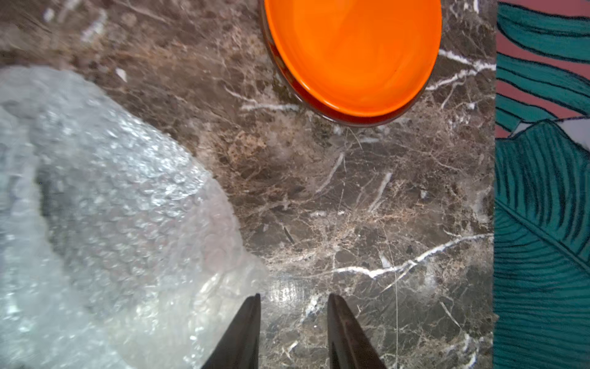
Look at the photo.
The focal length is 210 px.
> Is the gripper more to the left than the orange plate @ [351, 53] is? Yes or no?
yes
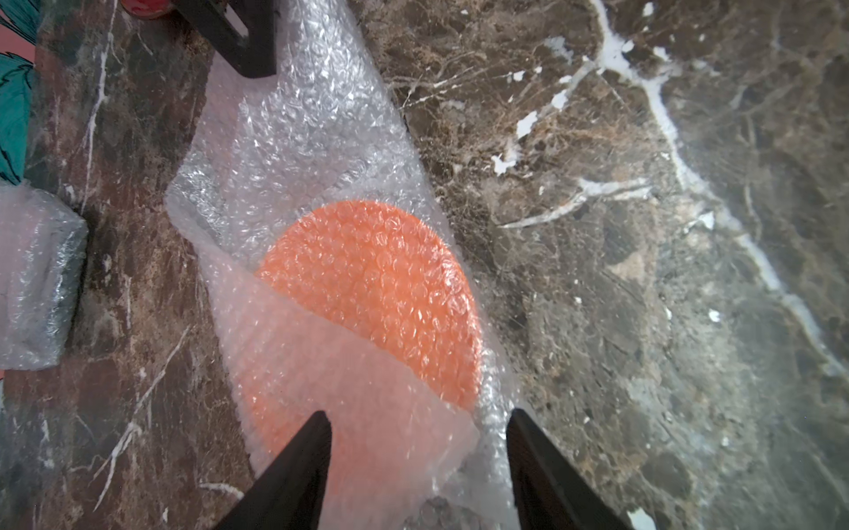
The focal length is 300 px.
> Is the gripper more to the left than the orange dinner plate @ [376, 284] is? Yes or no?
no
